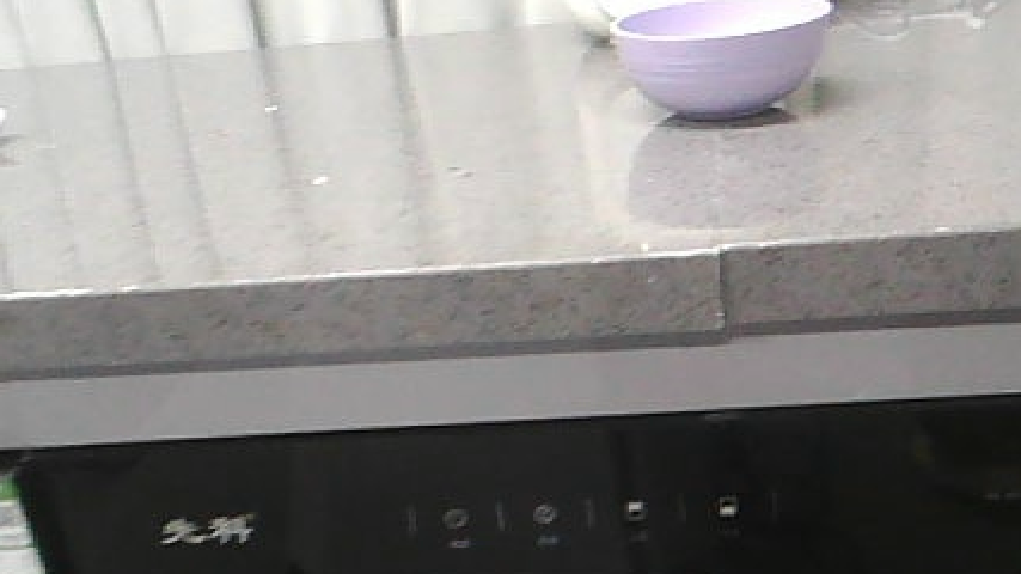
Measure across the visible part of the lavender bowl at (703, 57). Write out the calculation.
Real size ≈ 11.7 cm
Opposite edges: (620, 57), (816, 57)
Size in pixels = 816 − 620 = 196 px
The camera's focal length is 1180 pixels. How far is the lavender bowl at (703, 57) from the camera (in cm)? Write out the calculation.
Distance from the camera = focal length × real size ÷ size in pixels = 1180 × 11.7 ÷ 196 = 70.4 cm
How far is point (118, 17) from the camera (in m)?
1.171
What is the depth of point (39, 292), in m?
0.576
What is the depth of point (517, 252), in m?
0.553
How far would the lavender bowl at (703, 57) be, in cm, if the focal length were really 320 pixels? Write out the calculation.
Distance from the camera = focal length × real size ÷ size in pixels = 320 × 11.7 ÷ 196 = 19.1 cm
